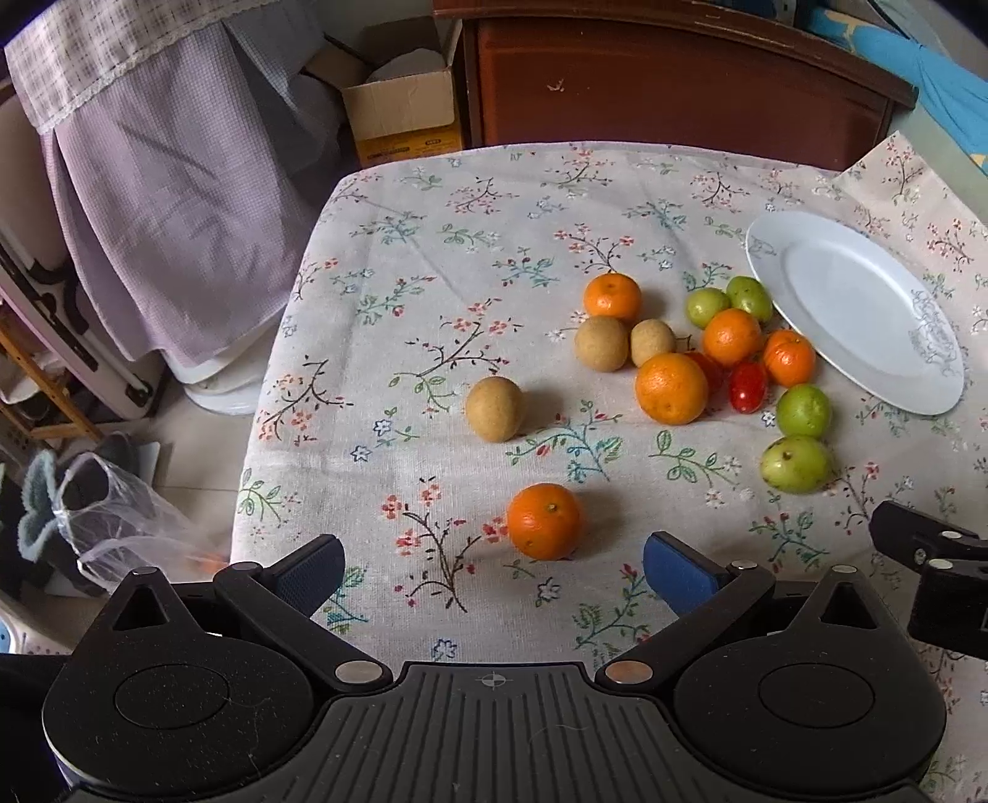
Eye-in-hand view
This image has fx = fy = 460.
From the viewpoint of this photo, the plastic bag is 390 mm away.
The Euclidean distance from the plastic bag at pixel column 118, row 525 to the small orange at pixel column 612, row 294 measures 551 mm.
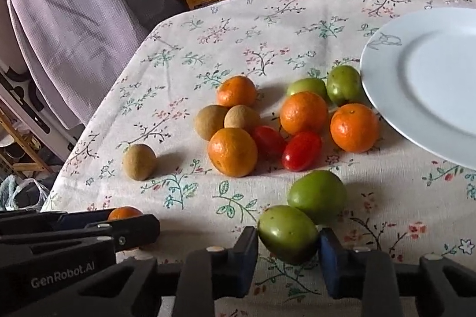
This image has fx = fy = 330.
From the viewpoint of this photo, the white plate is 221 mm away.
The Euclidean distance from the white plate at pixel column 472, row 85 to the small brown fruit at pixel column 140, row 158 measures 263 mm.
